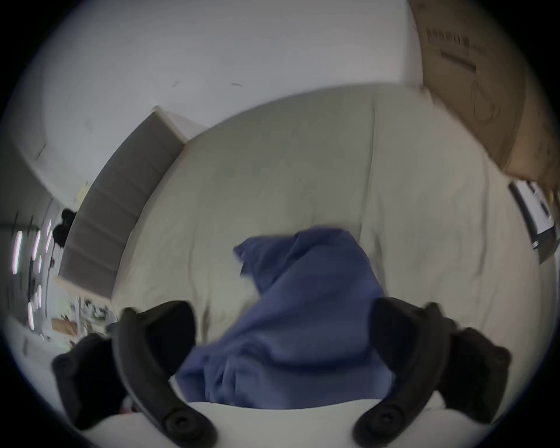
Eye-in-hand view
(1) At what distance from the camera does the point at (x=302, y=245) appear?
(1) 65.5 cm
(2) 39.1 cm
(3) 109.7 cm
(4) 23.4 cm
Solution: (4) 23.4 cm
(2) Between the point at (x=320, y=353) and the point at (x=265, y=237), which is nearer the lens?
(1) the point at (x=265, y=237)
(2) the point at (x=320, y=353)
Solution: (2) the point at (x=320, y=353)
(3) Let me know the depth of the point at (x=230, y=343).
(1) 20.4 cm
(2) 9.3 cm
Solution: (1) 20.4 cm
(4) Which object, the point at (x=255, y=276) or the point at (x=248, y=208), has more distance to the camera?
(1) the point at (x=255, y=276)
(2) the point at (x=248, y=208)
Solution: (2) the point at (x=248, y=208)
